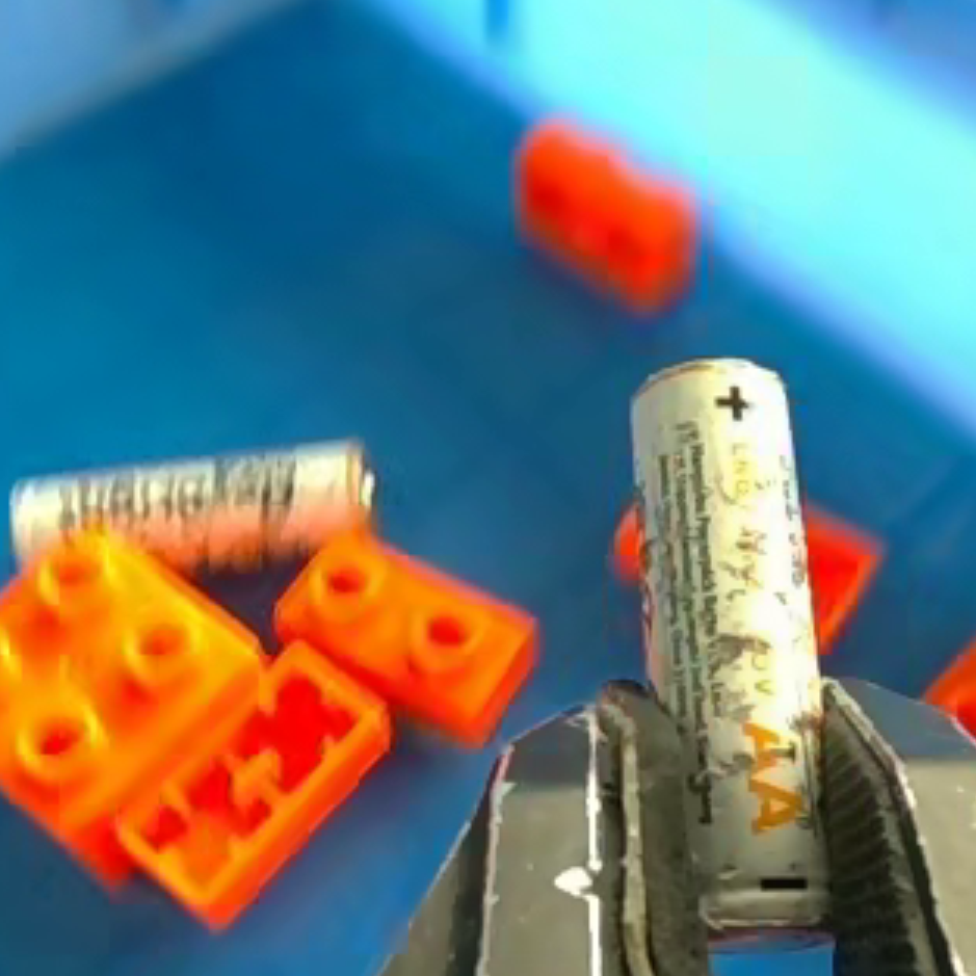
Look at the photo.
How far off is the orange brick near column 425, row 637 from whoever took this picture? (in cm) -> 15.6 cm
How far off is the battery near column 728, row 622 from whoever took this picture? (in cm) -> 9.8 cm
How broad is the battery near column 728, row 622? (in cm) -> 1.4 cm
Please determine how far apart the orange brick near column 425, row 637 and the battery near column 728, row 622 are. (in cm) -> 6.6 cm
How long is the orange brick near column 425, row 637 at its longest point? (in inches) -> 1.2 in
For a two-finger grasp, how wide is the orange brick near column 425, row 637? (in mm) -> 17 mm
